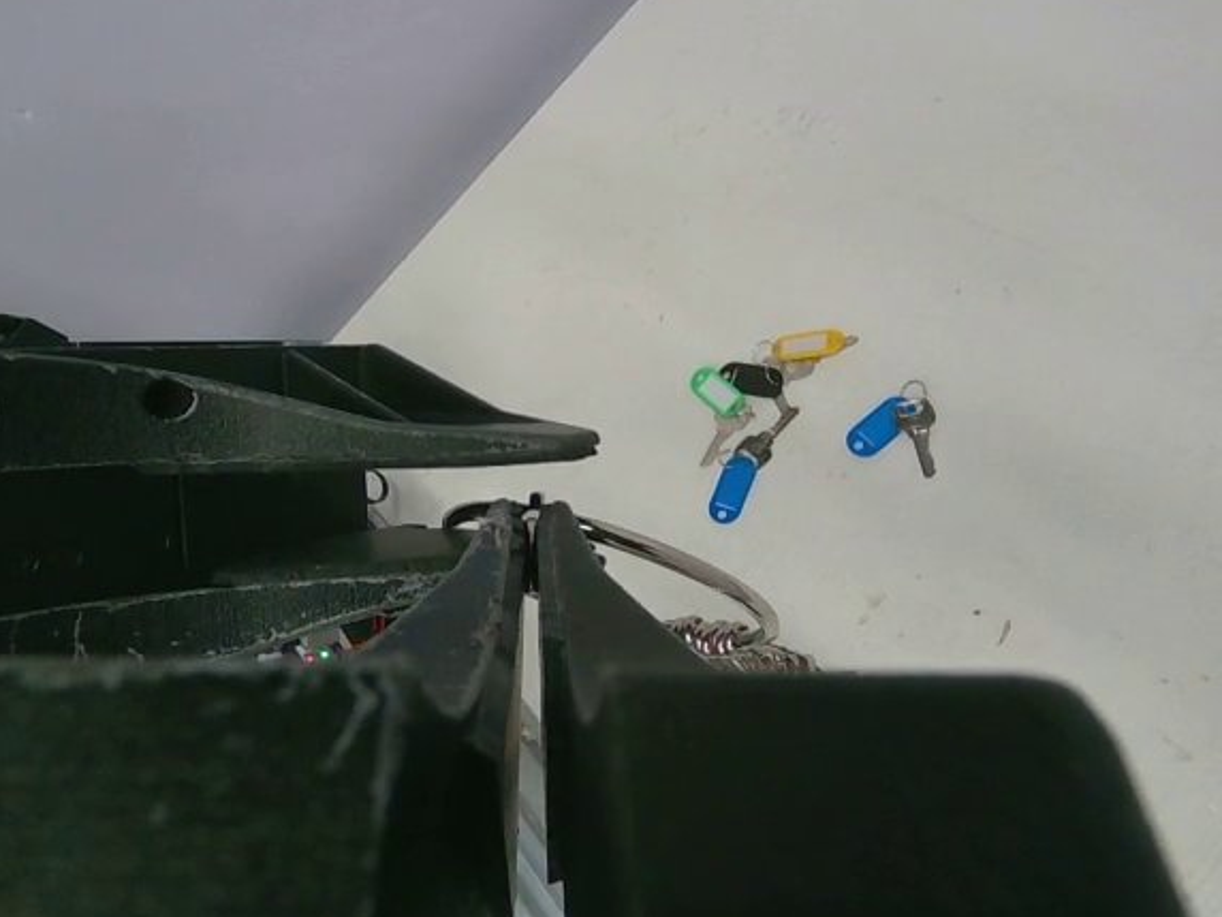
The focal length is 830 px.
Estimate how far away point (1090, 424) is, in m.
0.471
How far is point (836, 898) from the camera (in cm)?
2.9
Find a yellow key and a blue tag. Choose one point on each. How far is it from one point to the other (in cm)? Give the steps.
Yellow key: at (817, 345), depth ≈ 57.1 cm
Blue tag: at (740, 473), depth ≈ 55.8 cm
Offset across the image ≈ 10.4 cm
Depth offset = 57.1 − 55.8 = 1.3 cm
Total distance = √(offset across the image² + depth offset²) = √(10.4² + 1.3²) = 10.5 cm
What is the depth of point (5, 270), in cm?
68.1
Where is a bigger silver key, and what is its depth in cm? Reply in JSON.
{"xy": [915, 415], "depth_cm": 51.8}
